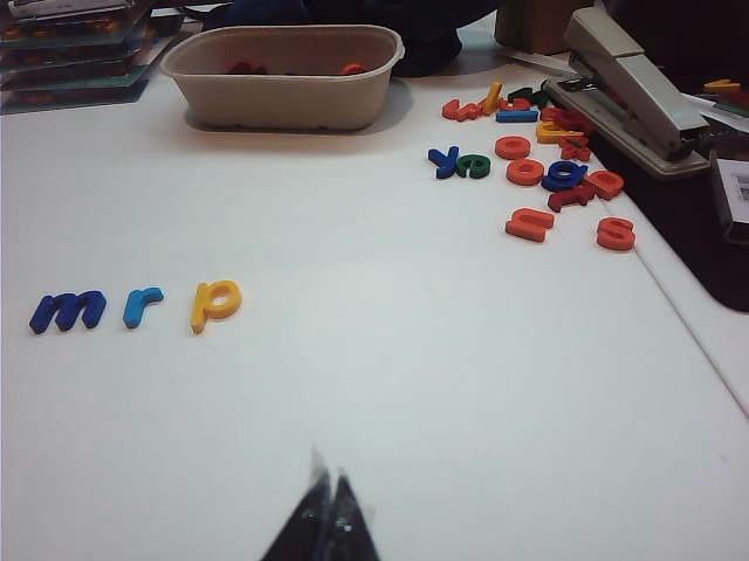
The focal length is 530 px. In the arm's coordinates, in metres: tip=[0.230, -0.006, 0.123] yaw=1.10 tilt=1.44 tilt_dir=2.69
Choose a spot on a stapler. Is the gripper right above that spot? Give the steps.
Stapler: pixel (632, 89)
Spot straight below the gripper: below the image
Error right in the image ~ 0.164 m
Error up in the image ~ 0.308 m
Image right, in the arm's axes = (cos(yaw), sin(yaw)) = (cos(1.10), sin(1.10)) = (0.454, 0.891)
Image up, in the arm's axes = (-sin(yaw), cos(yaw)) = (-0.891, 0.454)
Move = error right * image right + error up * image up = 0.164 * (0.454, 0.891) + 0.308 * (-0.891, 0.454) = (-0.200, 0.286) m
Target = tip + move = (0.230, -0.006) + (-0.200, 0.286) = (0.030, 0.280) m
Length of the move = sqrt((-0.200)**2 + 0.286**2) = 0.349 m
Lined up (within 0.02 m)? 0.349 >= 0.02, so no
